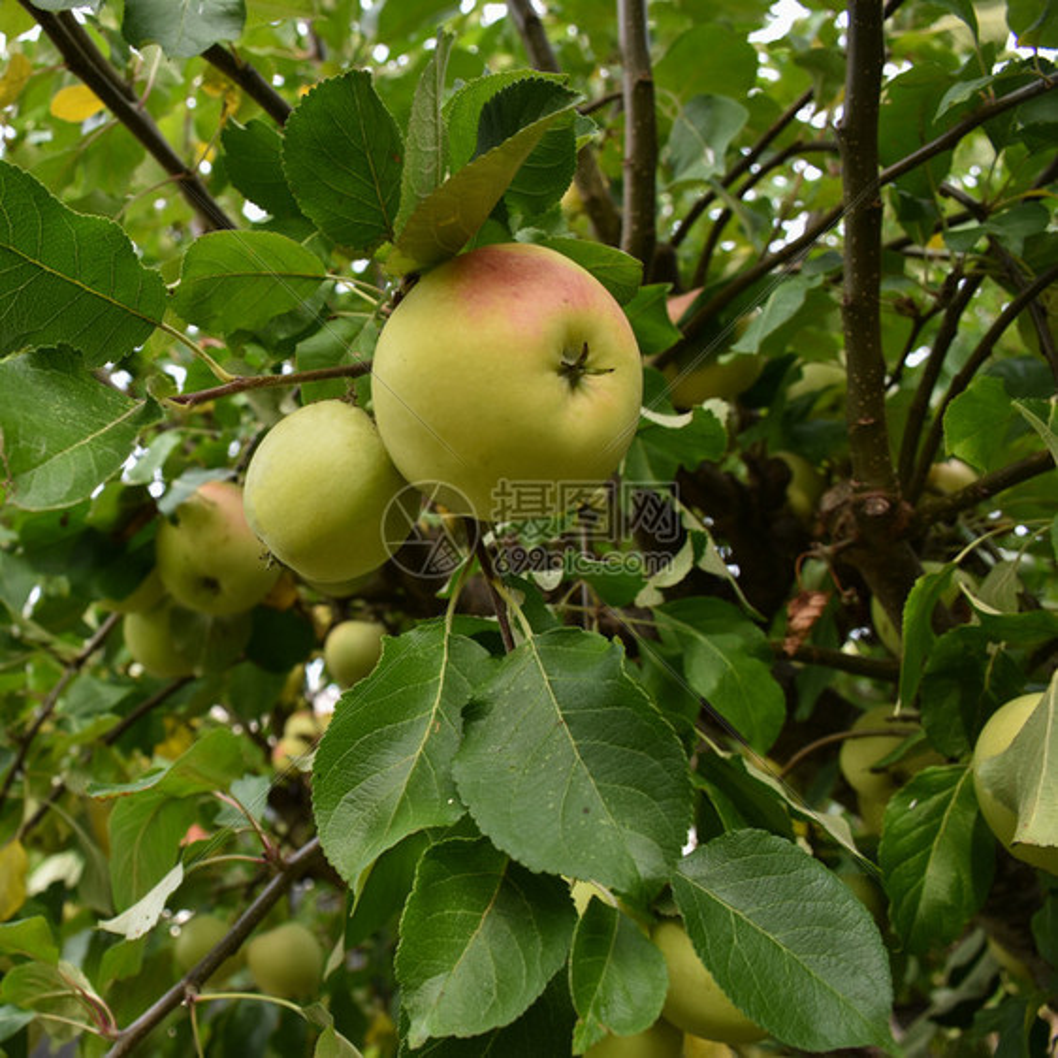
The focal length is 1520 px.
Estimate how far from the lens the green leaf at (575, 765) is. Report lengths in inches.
16.0 inches
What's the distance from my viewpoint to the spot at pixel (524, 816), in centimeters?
39.2 centimeters
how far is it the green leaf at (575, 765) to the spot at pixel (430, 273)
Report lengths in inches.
5.6 inches
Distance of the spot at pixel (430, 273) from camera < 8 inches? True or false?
False
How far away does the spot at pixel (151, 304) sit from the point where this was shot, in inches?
17.4 inches
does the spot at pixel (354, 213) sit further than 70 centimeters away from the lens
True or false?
False
